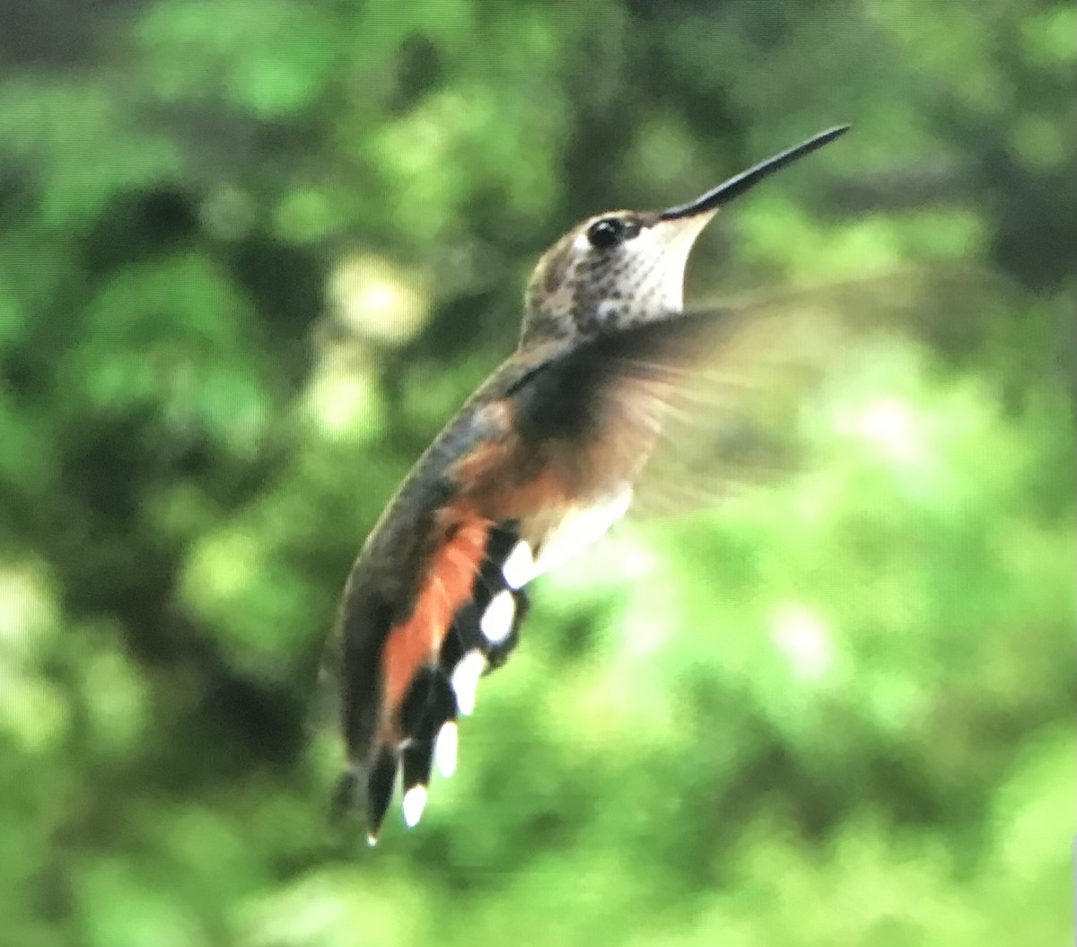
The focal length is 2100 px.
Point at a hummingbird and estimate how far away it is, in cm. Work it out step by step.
Position in the image: (516, 487)
Opposite edges: (338, 811), (839, 127)
Apparent size = sqrt((839 - 338)^2 + (811 - 127)^2) = 848 px
Real size ≈ 7.4 cm
Distance from the camera = focal length * real size / apparent size = 2100 * 7.4 / 848 = 18.3 cm
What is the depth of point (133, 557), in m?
0.203
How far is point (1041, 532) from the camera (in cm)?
20.4
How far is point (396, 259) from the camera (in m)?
0.205
